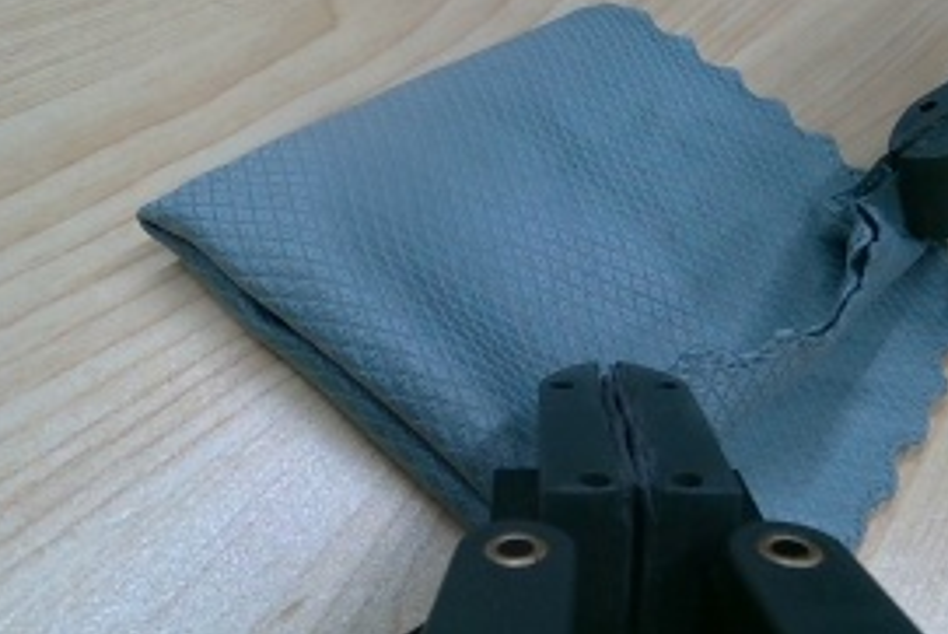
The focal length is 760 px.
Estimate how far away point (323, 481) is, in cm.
11.4
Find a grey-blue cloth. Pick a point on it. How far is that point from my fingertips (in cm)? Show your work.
Where the fingertips would meet: at (601, 429), depth ~ 11.2 cm
Grey-blue cloth: at (564, 208), depth ~ 14.1 cm
Ahead = object depth - fingertip depth = 14.1 - 11.2 = 2.9 cm
Right of the fingertips ~ -0.4 cm
Down from the fingertips ~ -3.9 cm
Straight-line distance = sqrt(ahead**2 + right**2 + down**2) = sqrt(2.9**2 + (-0.4)**2 + (-3.9)**2) = 4.9 cm
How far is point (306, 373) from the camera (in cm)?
11.1
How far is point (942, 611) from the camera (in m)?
0.12
